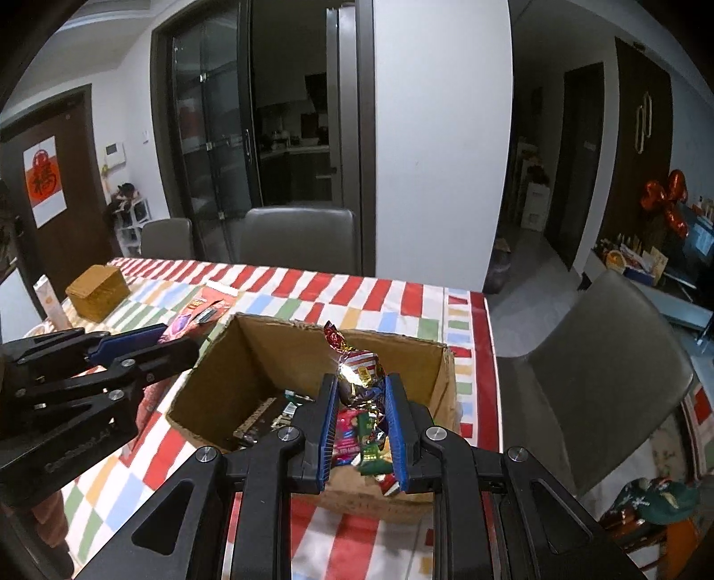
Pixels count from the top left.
Query: How far off is the spot at pixel (147,219) from whoever took this picture in meters? Leave out the unit.
Result: 1.665
Query: What's the distance from my viewpoint to the spot at pixel (528,177) in meters? Leave out the unit.
Result: 2.683
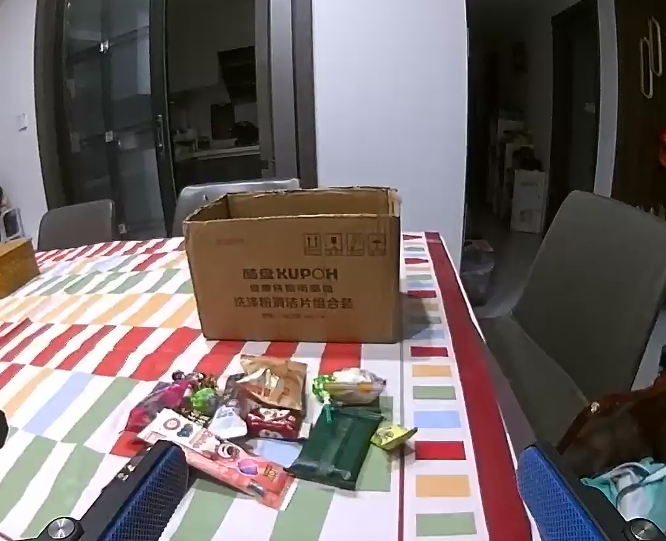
Query: How far off is the spot at pixel (562,124) from whoever took this picture in meters? Leave out the unit.
Result: 2.936
Query: What's the distance from my viewpoint to the spot at pixel (641,171) in meters? Leave out the unit.
Result: 1.942
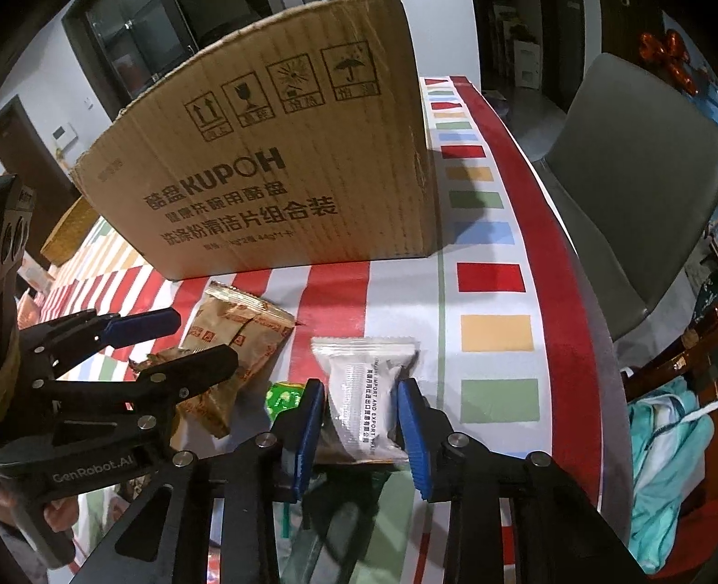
Query: How far off is the spot at pixel (173,399) from whoever took this picture in meters? Leave out the unit.
Result: 0.089
Query: What's the distance from my viewpoint to the spot at pixel (240,344) in meters? Leave out the unit.
Result: 0.144
